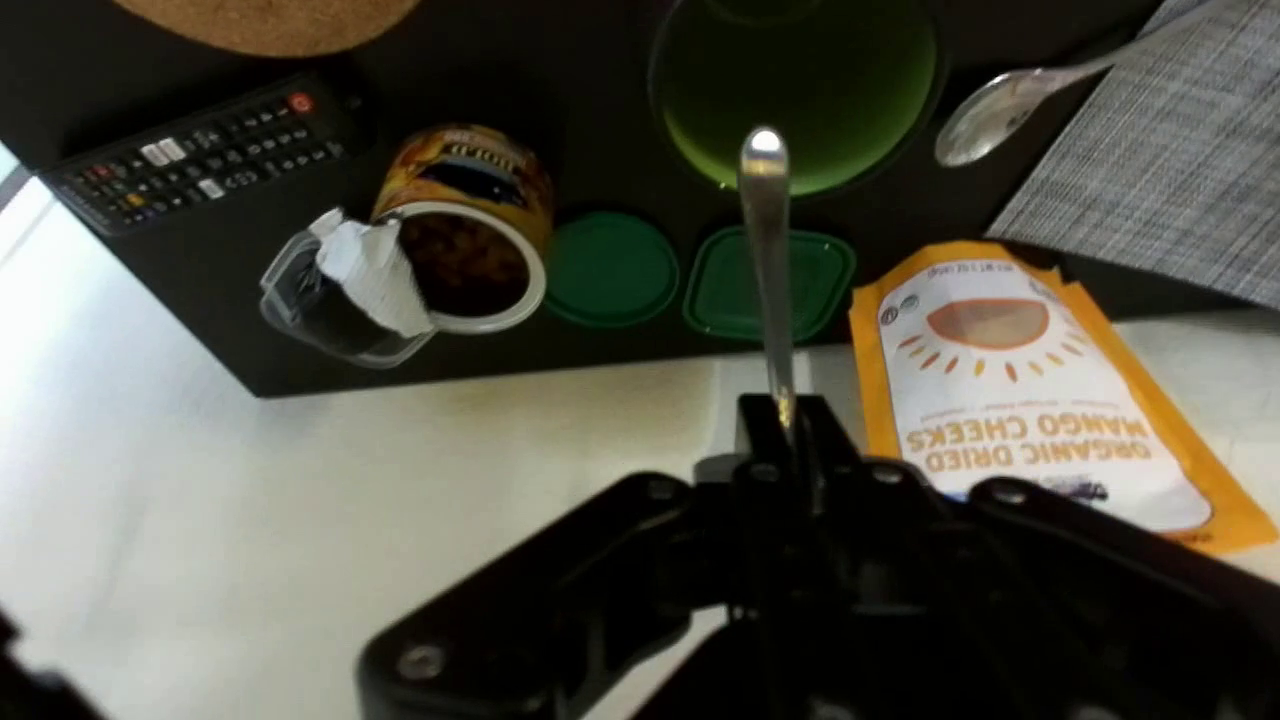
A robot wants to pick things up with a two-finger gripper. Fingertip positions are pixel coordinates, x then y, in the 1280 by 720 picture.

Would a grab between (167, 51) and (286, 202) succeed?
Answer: Yes

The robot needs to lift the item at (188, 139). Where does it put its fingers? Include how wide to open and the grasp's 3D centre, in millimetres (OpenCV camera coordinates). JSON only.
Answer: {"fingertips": [[113, 74], [246, 214]], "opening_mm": 86, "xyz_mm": [-228, -106, 365]}

